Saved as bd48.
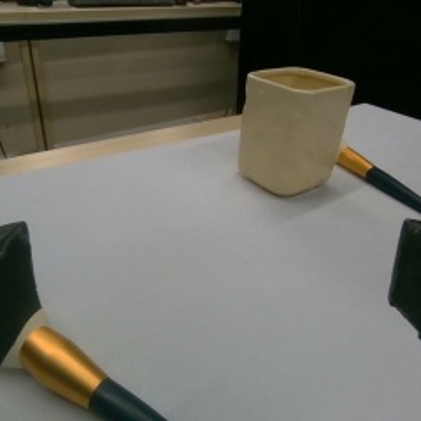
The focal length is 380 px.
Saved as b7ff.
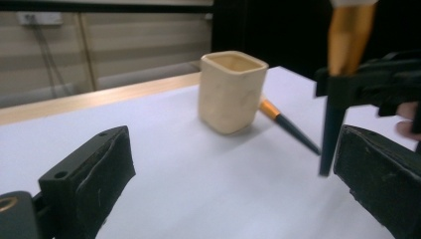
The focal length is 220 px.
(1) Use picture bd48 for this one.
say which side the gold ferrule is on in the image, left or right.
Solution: left
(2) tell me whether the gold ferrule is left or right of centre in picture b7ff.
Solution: right
